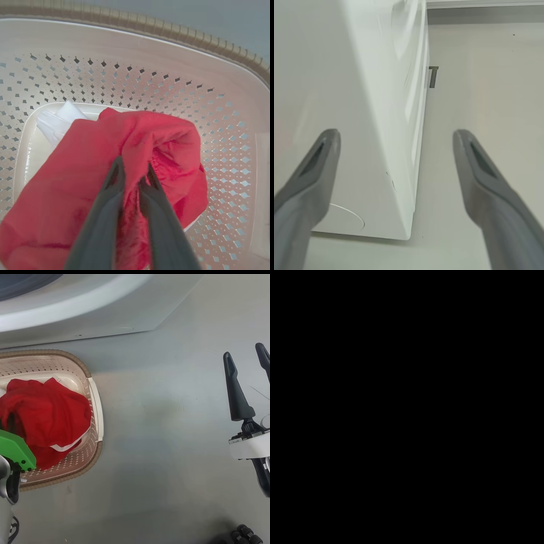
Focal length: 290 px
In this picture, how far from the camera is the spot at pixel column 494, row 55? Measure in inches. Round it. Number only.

31

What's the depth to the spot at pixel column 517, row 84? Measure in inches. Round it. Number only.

28

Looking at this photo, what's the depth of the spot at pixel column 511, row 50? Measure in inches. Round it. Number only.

32

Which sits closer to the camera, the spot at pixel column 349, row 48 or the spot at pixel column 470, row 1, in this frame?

spot at pixel column 349, row 48

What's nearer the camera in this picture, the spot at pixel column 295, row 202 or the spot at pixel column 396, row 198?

spot at pixel column 295, row 202

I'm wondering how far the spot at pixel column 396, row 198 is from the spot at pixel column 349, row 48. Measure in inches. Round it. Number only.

8

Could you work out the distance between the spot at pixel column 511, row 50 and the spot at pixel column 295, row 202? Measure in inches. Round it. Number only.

33

